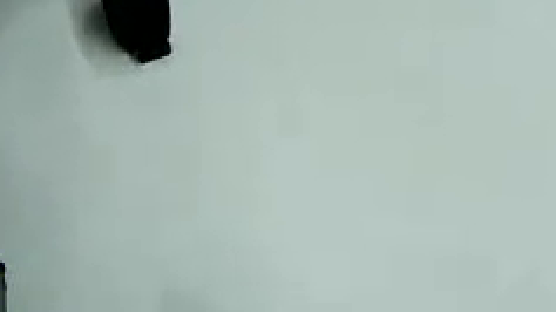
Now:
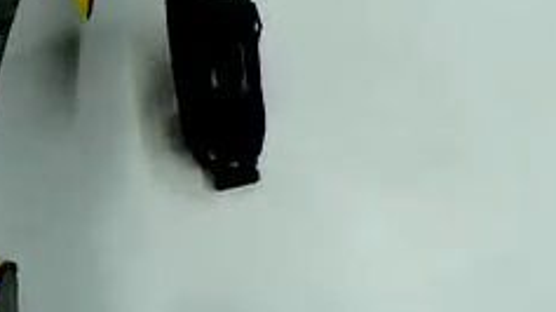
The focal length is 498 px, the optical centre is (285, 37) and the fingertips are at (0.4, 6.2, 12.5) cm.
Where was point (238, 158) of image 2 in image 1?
[152, 35]
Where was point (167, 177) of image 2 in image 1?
[103, 69]
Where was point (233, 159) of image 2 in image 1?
[151, 43]
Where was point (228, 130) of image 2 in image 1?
[146, 21]
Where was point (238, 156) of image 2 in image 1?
[152, 33]
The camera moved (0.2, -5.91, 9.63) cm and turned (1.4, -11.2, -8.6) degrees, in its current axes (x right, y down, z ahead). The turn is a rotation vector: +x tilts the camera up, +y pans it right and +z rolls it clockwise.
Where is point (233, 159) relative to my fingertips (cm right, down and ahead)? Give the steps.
Match in image 1: (151, 43)
Lens distortion: small
With the camera's turn undone = (151, 43) rotated by (-1.4, 11.2, 8.6) degrees = (251, 42)
Disparity in y = 42 - 159 = -117 px
Pixels from centre = 42 - 37 = 5 px
Depth = (focal length * move down - pixels from centre * move ahead) / disparity = (498 * (-5.91) - 5 * 9.63) / (-117) = (-2943.18 - 48.15) / (-117) = -2991.33 / (-117) = 25.6 cm
Right of the camera = (x - centre x) * depth / focal length = (233 - 285) * 25.6 / 498 = -2.7 cm
Down from the camera = (y - centre y) * depth / focal length = (159 - 37) * 25.6 / 498 = 6.3 cm
Offset = (right, down, depth) - fingertips = (-2.7, 6.3, 25.6) - (0.4, 6.2, 12.5) = (-3.1, 0.1, 13.1) cm
Would closing now pinch that exact spot? no
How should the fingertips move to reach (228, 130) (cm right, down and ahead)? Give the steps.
Match in image 1: (146, 21)
Lens distortion: small
With the camera's turn undone = (146, 21) rotated by (-1.4, 11.2, 8.6) degrees = (249, 21)
Disparity in y = 21 - 130 = -109 px
Pixels from centre = 21 - 37 = -16 px
Depth = (focal length * move down - pixels from centre * move ahead) / disparity = (498 * (-5.91) - (-16) * 9.63) / (-109) = (-2943.18 - (-154.08)) / (-109) = -2789.1 / (-109) = 25.6 cm
Right of the camera = (x - centre x) * depth / focal length = (228 - 285) * 25.6 / 498 = -2.9 cm
Down from the camera = (y - centre y) * depth / focal length = (130 - 37) * 25.6 / 498 = 4.8 cm
Offset = (right, down, depth) - fingertips = (-2.9, 4.8, 25.6) - (0.4, 6.2, 12.5) = (-3.3, -1.4, 13.1) cm
Would closing now pinch that exact spot? no
